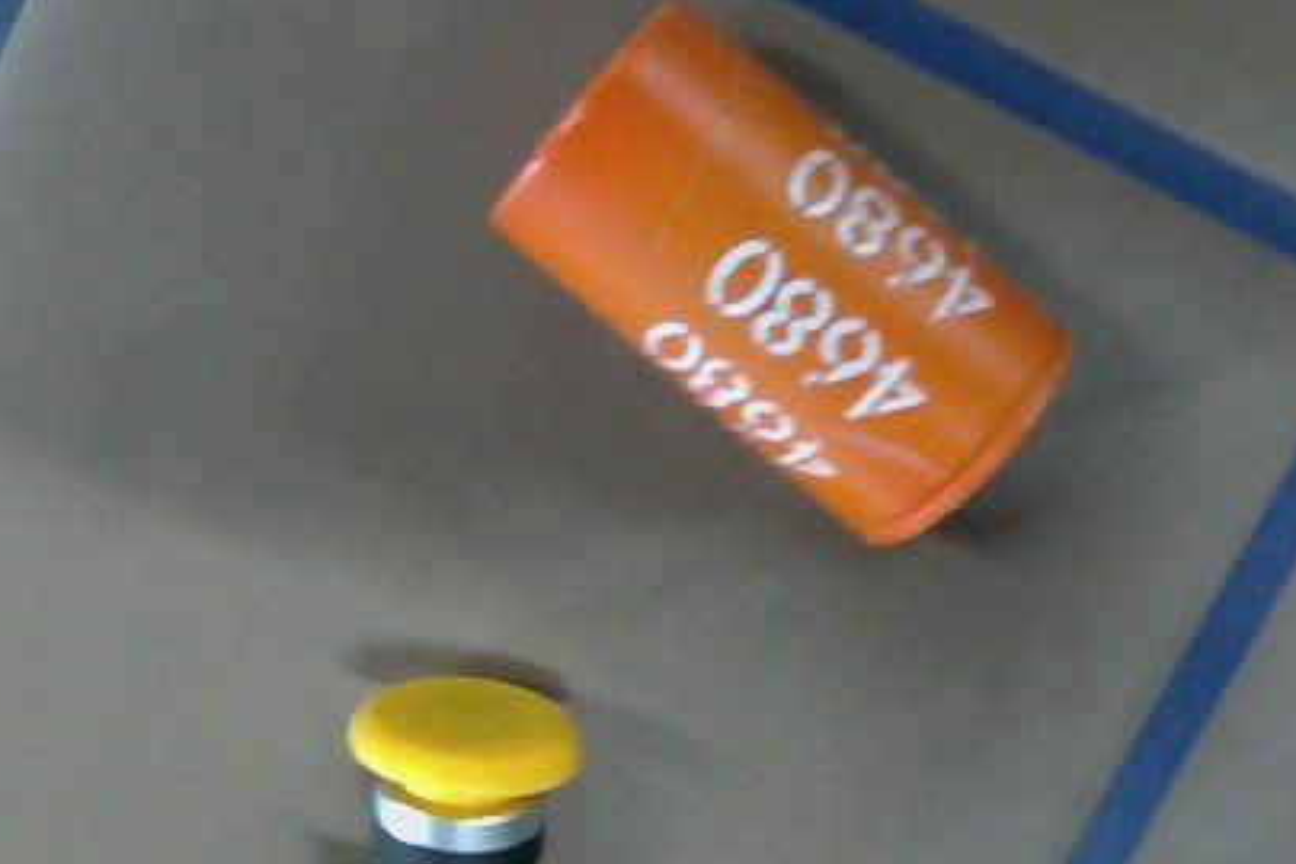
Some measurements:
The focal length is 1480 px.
Determine the length of the orange cylinder. Answer in a sentence.
Lengthwise, the orange cylinder comes in at around 80 mm.
Between the orange cylinder at pixel column 756, row 254 and the yellow-capped button at pixel column 456, row 740, how far is it? Answer in a sentence.
The distance separating the yellow-capped button at pixel column 456, row 740 and the orange cylinder at pixel column 756, row 254 is roughly 92 mm.
Length of the yellow-capped button at pixel column 456, row 740? Answer in a sentence.
Measured end to end, the yellow-capped button at pixel column 456, row 740 is approximately 37 mm.
Quick check: width of the orange cylinder? Answer in a sentence.
Side to side, the width of the orange cylinder is about 44 mm.
